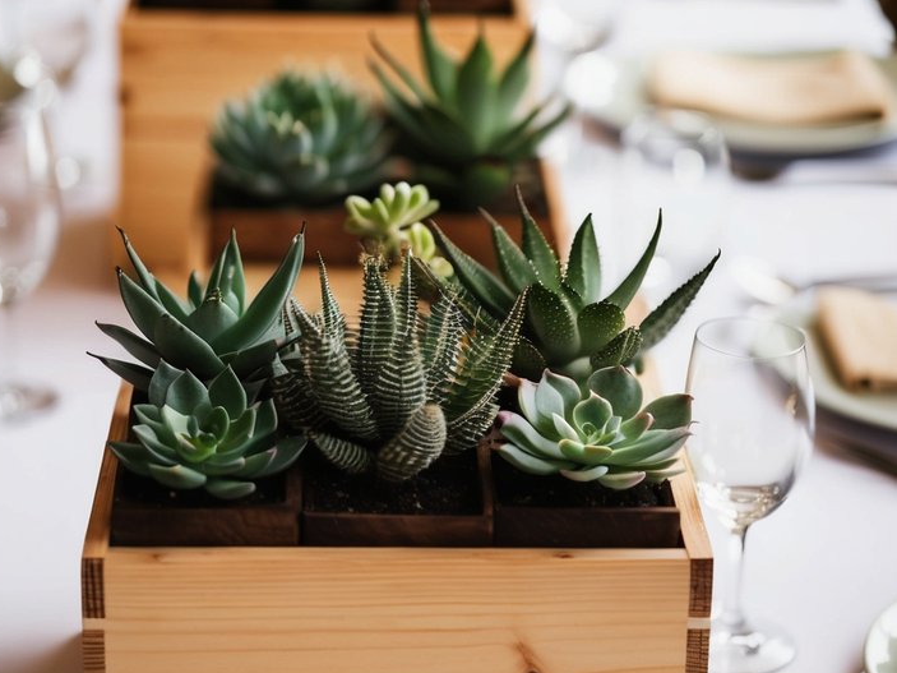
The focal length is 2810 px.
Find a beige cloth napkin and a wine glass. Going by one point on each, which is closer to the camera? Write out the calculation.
Beige cloth napkin: at (775, 87), depth ≈ 226.7 cm
Wine glass: at (748, 459), depth ≈ 152.4 cm
Comparison: 152.4 < 226.7
Answer: wine glass
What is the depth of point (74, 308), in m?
1.976
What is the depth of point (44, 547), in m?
1.688
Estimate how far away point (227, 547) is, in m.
1.417
